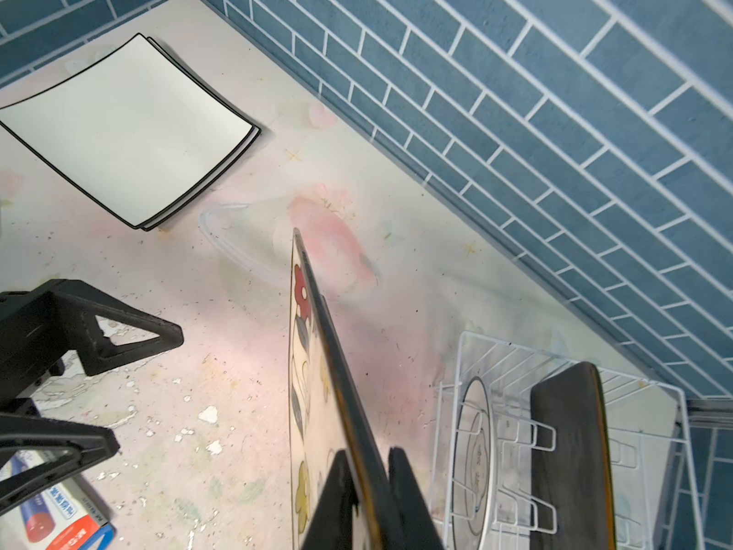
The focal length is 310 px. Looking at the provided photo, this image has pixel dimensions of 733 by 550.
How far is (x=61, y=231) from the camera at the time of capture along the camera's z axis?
390 millimetres

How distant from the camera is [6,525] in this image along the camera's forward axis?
0.958 feet

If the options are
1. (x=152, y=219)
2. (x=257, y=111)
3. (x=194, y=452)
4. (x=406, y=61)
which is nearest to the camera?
(x=194, y=452)

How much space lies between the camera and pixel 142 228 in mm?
389

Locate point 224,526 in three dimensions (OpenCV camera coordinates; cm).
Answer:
(-16.0, 26.5, 33.8)

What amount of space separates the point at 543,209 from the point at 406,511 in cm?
51.5

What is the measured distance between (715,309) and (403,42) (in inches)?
21.88

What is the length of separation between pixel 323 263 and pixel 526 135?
325mm

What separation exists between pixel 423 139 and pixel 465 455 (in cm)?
46.2

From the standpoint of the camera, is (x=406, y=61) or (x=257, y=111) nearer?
(x=406, y=61)

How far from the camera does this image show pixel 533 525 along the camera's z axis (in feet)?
1.292

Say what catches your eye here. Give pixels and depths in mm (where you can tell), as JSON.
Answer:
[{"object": "glossy black plate", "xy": [571, 452], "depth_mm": 314}, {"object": "round white plate", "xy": [472, 457]}]

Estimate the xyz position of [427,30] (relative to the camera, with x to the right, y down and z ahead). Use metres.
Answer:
(0.078, -0.292, 0.409)

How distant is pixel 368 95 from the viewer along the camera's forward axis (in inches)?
20.83

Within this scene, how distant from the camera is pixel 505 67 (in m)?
0.385

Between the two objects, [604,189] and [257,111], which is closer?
[604,189]

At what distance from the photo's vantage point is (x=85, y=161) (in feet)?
1.310

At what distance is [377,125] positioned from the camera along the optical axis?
560 mm
